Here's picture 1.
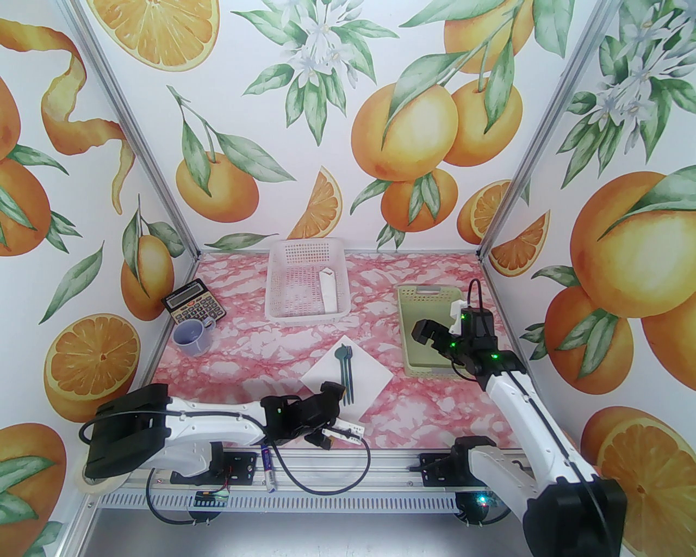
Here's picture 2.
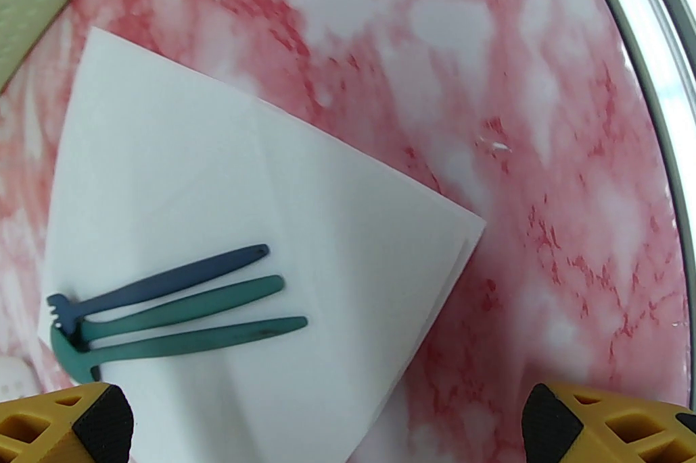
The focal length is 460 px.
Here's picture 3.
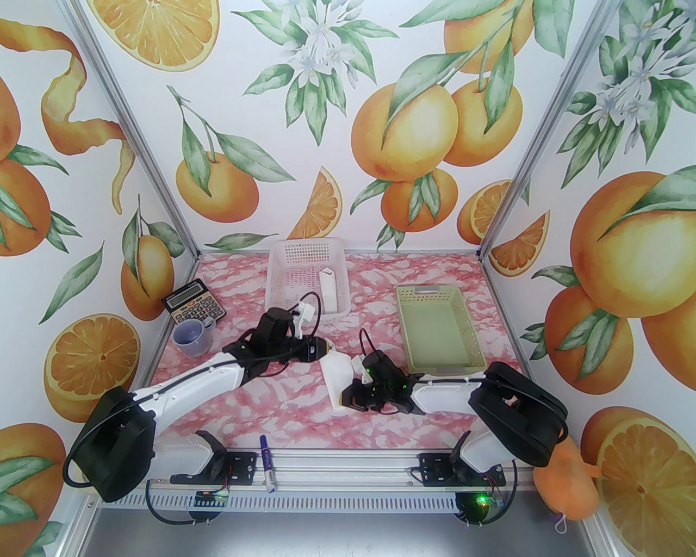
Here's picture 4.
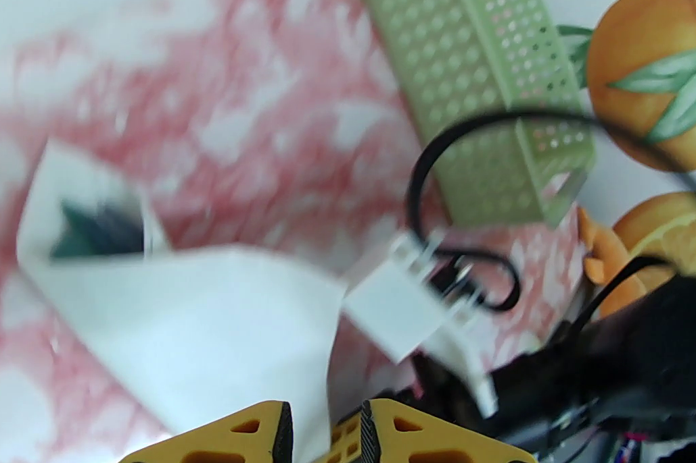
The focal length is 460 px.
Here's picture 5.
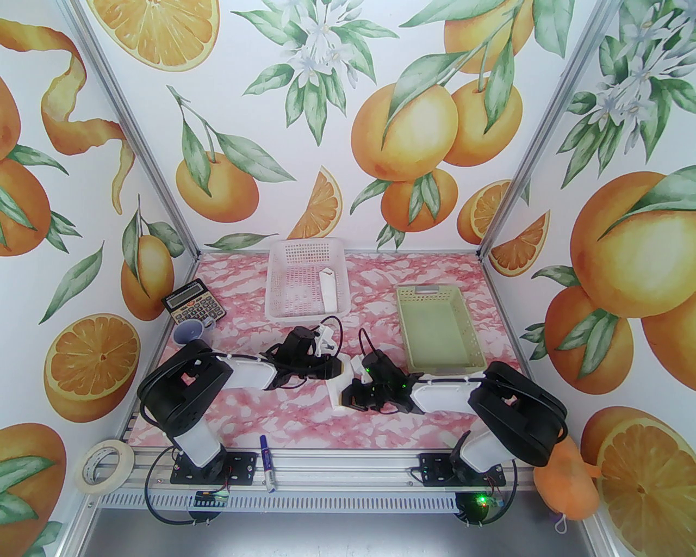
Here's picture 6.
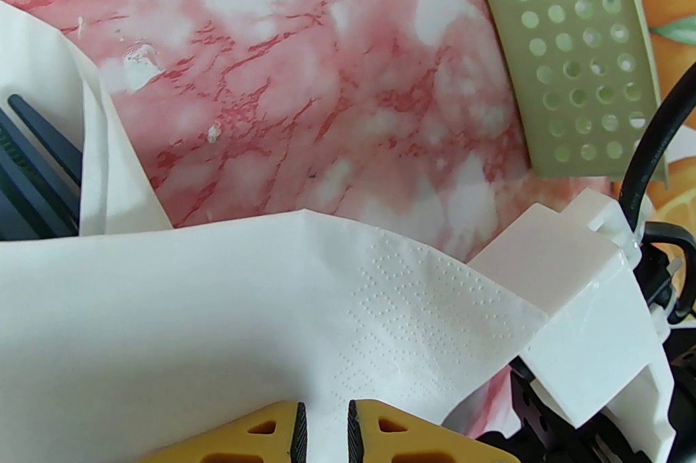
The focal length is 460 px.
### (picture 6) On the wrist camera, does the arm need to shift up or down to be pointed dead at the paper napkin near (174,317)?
Up

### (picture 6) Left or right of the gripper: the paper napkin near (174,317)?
Left

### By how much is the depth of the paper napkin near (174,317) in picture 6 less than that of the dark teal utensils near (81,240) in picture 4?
10.3 centimetres

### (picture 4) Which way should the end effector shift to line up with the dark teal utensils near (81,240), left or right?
Left

